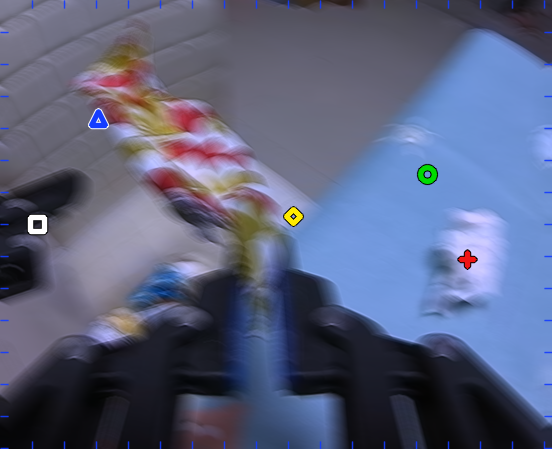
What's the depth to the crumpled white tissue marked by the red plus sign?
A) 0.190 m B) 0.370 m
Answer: A
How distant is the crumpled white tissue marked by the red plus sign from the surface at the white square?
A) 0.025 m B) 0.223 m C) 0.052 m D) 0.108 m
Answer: B
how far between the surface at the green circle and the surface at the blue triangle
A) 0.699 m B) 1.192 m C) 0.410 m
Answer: C
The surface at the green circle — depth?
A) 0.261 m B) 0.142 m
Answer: A
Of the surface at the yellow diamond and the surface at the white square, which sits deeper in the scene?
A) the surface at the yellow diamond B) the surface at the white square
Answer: A
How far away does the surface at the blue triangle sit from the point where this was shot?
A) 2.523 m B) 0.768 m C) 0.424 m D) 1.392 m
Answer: C
